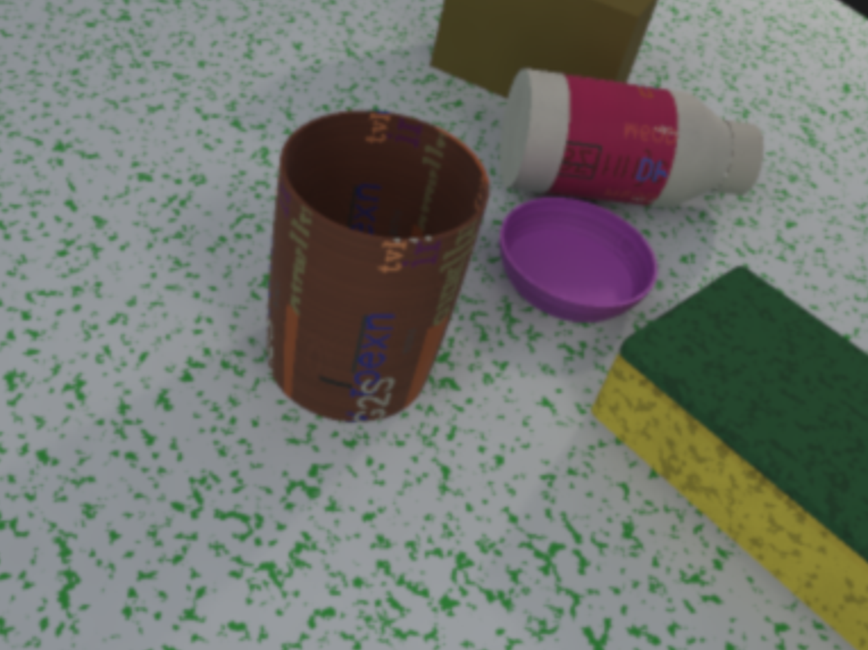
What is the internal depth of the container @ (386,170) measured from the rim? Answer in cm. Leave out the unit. 7
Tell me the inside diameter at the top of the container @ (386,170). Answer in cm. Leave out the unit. 6
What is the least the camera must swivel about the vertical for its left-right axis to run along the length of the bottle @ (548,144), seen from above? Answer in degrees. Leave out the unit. 2
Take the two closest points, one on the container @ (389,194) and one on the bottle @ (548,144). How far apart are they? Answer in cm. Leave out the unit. 8
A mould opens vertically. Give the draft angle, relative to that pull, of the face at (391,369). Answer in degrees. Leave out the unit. 3
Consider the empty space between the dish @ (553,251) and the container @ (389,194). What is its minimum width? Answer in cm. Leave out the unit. 4
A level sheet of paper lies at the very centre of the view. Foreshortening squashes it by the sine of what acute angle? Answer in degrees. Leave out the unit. 45
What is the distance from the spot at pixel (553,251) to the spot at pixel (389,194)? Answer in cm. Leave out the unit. 9
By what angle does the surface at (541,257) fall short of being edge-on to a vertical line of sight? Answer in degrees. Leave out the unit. 90
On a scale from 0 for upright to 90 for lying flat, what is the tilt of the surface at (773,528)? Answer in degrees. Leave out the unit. 0
